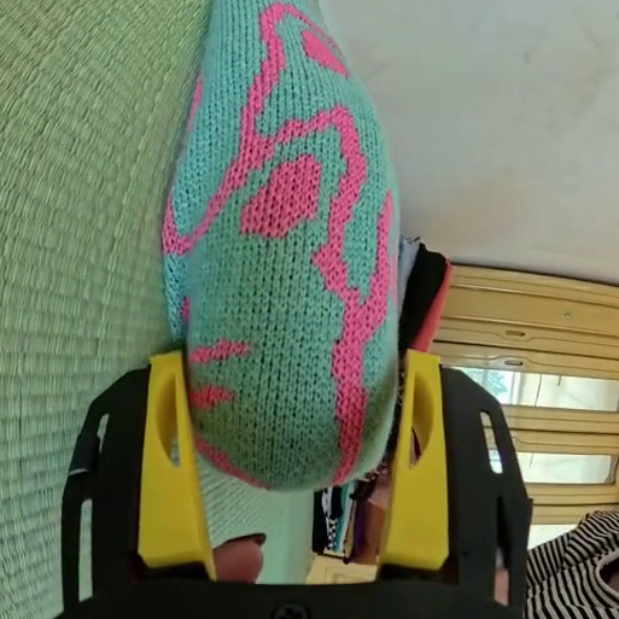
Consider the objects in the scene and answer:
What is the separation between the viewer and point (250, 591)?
0.043m

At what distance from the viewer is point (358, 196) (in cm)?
9.8

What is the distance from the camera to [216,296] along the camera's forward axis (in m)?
0.101

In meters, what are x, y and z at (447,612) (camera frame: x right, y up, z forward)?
(0.025, -0.049, 0.040)

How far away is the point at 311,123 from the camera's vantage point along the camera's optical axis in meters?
0.096

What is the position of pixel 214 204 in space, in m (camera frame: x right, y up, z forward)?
(-0.027, 0.031, 0.096)

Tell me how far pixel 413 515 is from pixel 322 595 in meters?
0.029

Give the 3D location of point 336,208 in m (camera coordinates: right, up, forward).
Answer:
(0.008, 0.029, 0.095)

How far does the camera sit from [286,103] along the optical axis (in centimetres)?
9.6

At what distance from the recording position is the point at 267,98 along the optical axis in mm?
95

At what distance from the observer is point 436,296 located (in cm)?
77.1

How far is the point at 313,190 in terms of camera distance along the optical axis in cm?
9.3

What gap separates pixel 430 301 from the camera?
0.779m

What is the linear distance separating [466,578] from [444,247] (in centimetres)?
134.8
